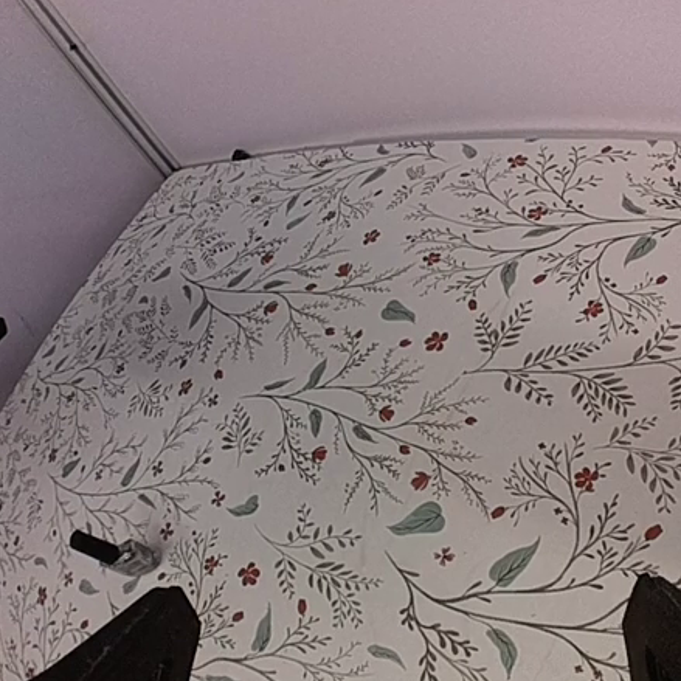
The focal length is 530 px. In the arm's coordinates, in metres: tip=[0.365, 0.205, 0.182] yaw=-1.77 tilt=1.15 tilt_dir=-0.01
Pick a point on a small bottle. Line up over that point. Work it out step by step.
Small bottle: pixel (129, 559)
Going straight down, the gripper lands at: (544, 662)
Offset right in the picture ≈ -0.280 m
Offset up in the picture ≈ 0.072 m
Picture right, in the arm's axes = (cos(yaw), sin(yaw)) = (cos(-1.77), sin(-1.77)) = (-0.198, -0.980)
Picture up, in the arm's axes = (-sin(yaw), cos(yaw)) = (0.980, -0.198)
Move = offset right × picture right + offset up × picture up = -0.280 × (-0.198, -0.980) + 0.072 × (0.980, -0.198) = (0.126, 0.260) m
Goal = tip + move = (0.365, 0.205) + (0.126, 0.260) = (0.491, 0.465) m
Distance to move = √(0.126² + 0.260²) = 0.289 m
Already lined up (within 0.02 m)? 0.289 ≥ 0.02, so no
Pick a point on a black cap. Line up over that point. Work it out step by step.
Black cap: pixel (84, 543)
Going straight down, the gripper lands at: (544, 662)
Offset right in the picture ≈ -0.290 m
Offset up in the picture ≈ 0.071 m
Picture right, in the arm's axes = (cos(yaw), sin(yaw)) = (cos(-1.77), sin(-1.77)) = (-0.198, -0.980)
Picture up, in the arm's axes = (-sin(yaw), cos(yaw)) = (0.980, -0.198)
Move = offset right × picture right + offset up × picture up = -0.290 × (-0.198, -0.980) + 0.071 × (0.980, -0.198) = (0.127, 0.270) m
Goal = tip + move = (0.365, 0.205) + (0.127, 0.270) = (0.492, 0.475) m
Distance to move = √(0.127² + 0.270²) = 0.298 m
Already lined up (within 0.02 m)? 0.298 ≥ 0.02, so no
